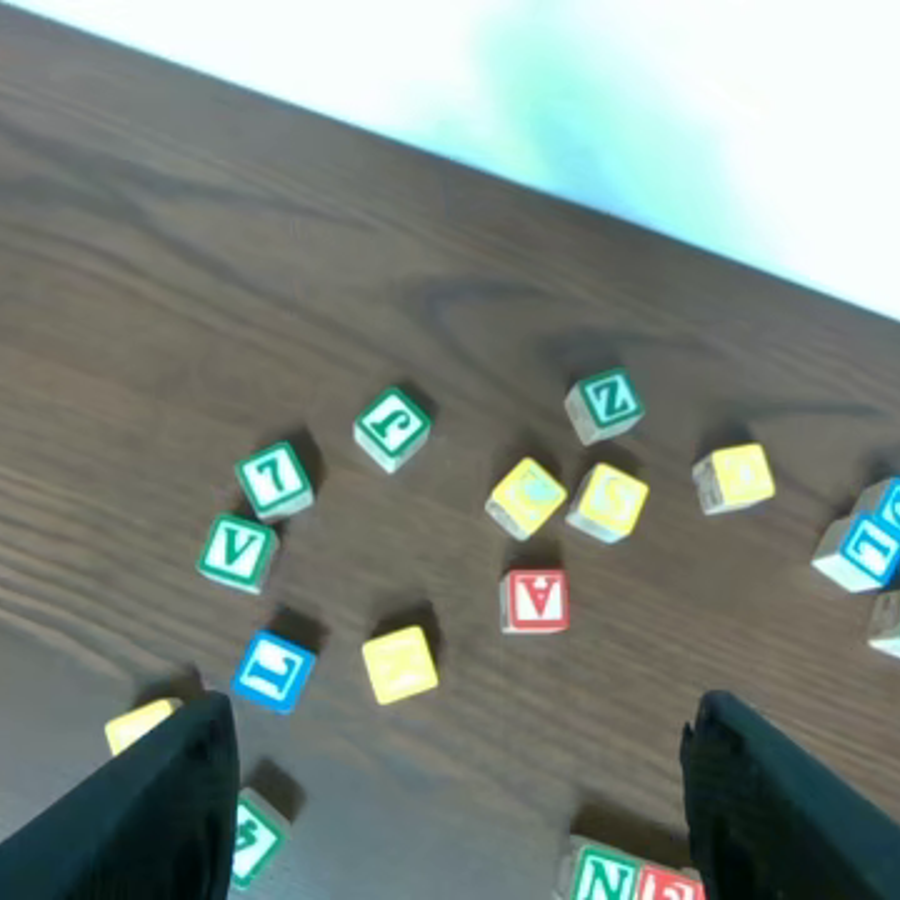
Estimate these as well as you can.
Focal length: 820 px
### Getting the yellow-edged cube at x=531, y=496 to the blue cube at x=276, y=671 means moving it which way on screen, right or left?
left

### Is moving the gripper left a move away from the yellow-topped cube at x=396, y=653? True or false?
false

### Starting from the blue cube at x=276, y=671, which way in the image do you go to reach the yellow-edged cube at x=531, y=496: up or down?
up

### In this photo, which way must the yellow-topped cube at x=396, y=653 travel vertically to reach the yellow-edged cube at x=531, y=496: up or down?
up

